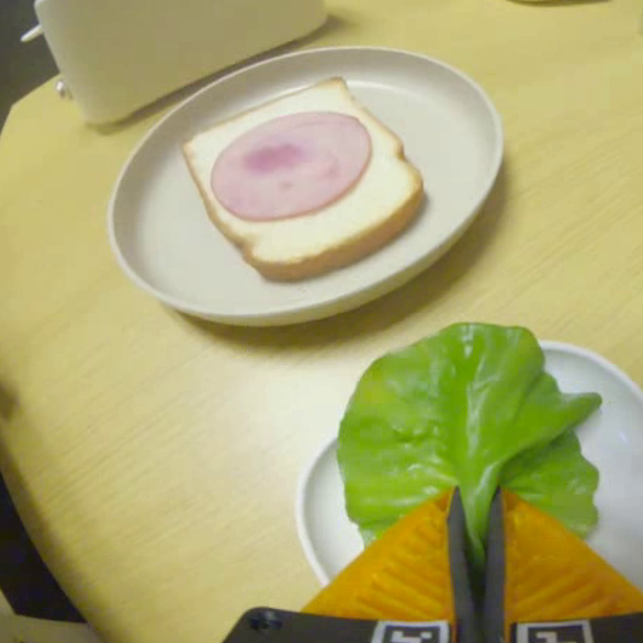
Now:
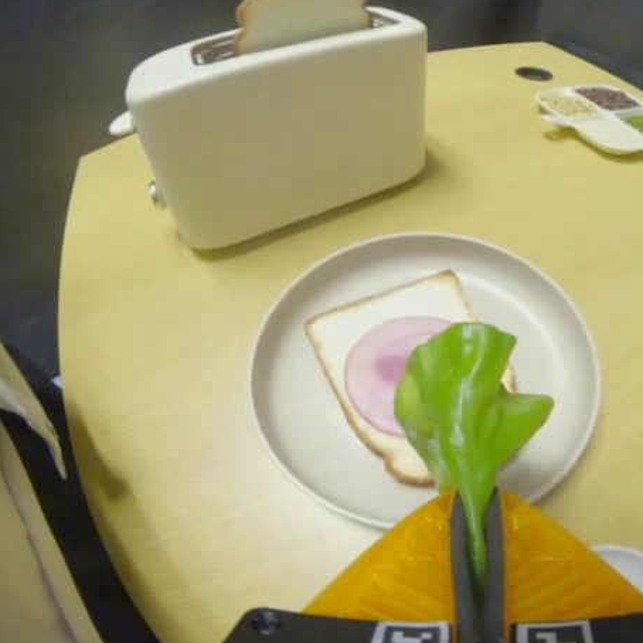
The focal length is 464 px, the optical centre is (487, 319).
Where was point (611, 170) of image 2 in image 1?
[527, 12]
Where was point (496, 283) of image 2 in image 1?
[390, 83]
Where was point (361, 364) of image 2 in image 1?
[230, 161]
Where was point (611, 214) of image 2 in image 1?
[526, 41]
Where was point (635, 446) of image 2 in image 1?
[571, 229]
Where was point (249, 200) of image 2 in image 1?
[150, 66]
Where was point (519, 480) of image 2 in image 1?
[415, 262]
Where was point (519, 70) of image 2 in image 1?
out of view
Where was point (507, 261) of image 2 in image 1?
[397, 59]
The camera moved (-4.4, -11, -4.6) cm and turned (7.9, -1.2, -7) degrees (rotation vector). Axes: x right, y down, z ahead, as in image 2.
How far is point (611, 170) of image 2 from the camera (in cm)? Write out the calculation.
Match in image 1: (527, 12)
Lens distortion: too large to triangulate
Estimated depth ≈ 45.5 cm
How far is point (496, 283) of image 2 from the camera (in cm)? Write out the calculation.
Match in image 1: (390, 83)
Lens distortion: too large to triangulate
Estimated depth ≈ 32.2 cm
